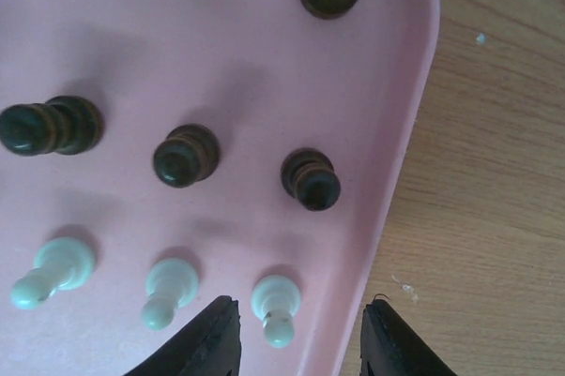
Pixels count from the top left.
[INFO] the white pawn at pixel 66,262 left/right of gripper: left
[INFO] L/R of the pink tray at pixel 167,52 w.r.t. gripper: left
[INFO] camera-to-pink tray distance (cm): 10.1
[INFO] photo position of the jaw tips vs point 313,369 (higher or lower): higher
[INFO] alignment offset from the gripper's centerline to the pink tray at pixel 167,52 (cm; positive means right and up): [-3.9, 6.2]
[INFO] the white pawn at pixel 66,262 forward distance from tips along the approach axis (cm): 1.0
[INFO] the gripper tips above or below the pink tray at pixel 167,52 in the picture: below
